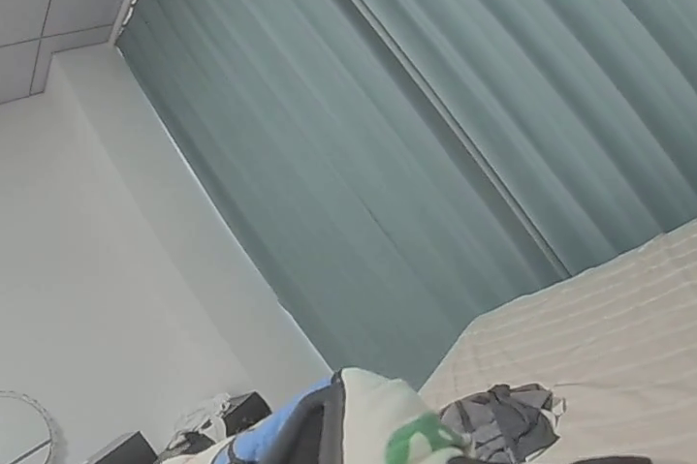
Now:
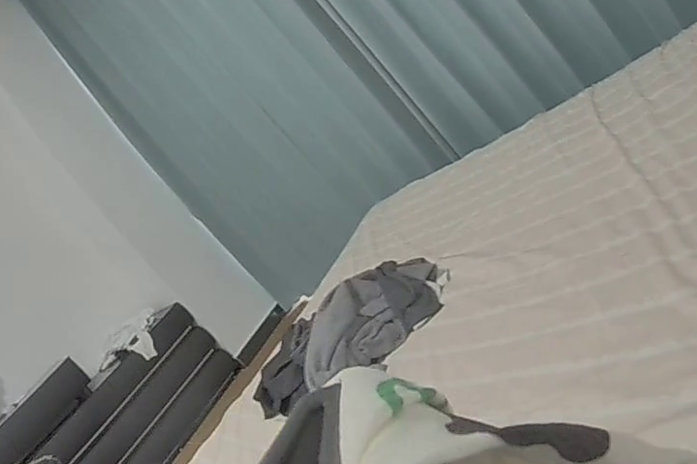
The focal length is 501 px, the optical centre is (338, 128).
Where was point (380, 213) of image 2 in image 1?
[483, 327]
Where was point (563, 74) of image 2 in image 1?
[685, 195]
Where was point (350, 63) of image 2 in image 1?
[462, 169]
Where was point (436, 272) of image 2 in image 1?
[552, 400]
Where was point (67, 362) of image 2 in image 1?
[135, 436]
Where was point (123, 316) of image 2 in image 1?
[199, 398]
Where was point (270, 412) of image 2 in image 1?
out of view
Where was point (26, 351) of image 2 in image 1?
[97, 422]
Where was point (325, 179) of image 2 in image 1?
[424, 284]
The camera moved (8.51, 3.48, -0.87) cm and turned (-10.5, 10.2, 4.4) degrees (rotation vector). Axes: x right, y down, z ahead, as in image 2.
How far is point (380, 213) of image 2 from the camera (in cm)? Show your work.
Match in image 1: (483, 327)
Lens distortion: too large to triangulate
Depth ≈ 183.5 cm
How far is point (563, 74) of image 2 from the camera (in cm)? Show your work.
Match in image 1: (685, 195)
Lens distortion: too large to triangulate
Depth ≈ 164.5 cm
